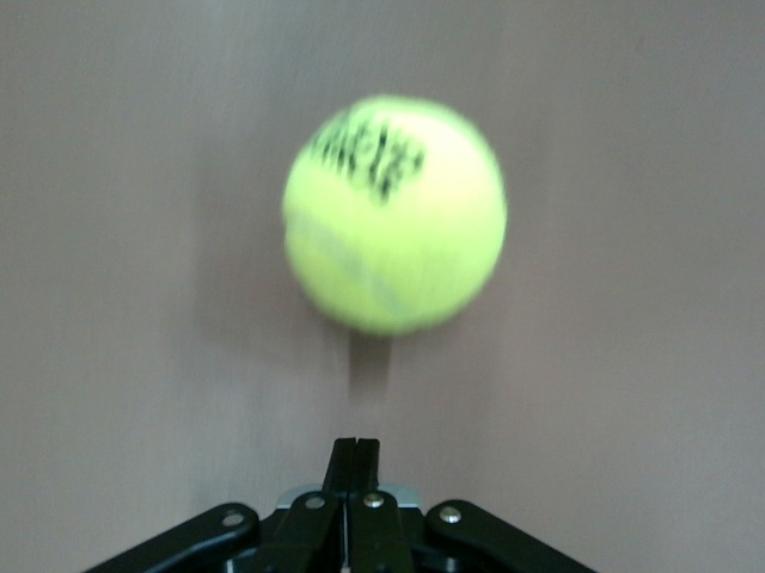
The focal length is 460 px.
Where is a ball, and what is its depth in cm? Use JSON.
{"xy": [395, 205], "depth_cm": 11.9}
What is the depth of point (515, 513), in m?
0.209
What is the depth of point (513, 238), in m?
0.184
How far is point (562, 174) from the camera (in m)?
0.183
